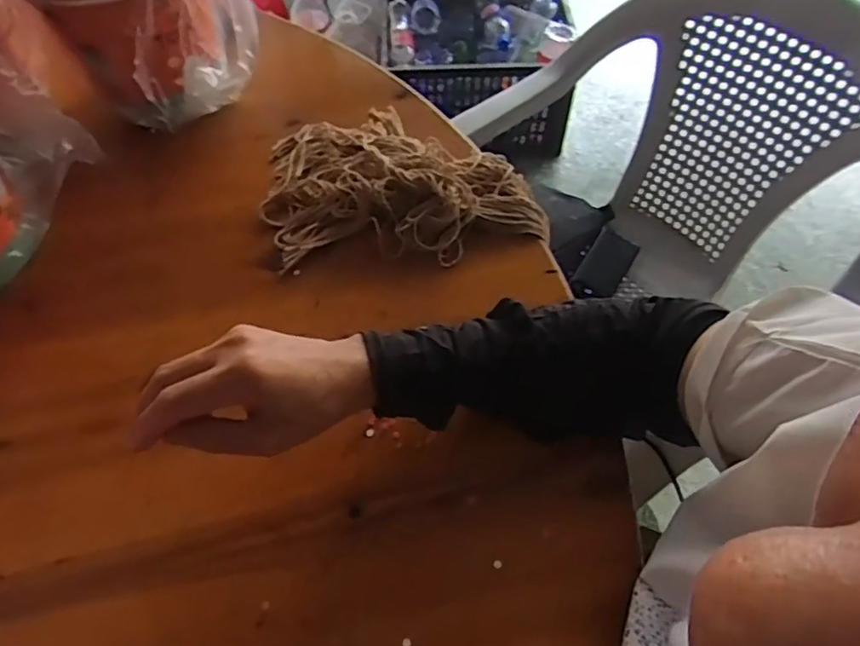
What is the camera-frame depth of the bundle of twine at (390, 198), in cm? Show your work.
Edge pixels: (260, 216), (540, 207)
Actual size across the view ≈ 25.9 cm
Apparent size = √((540 - 260)² + (216 - 207)²) = 280 px
Focal length ≈ 590 px
Depth = focal length × actual size / apparent size = 590 × 25.9 / 280 = 54.6 cm
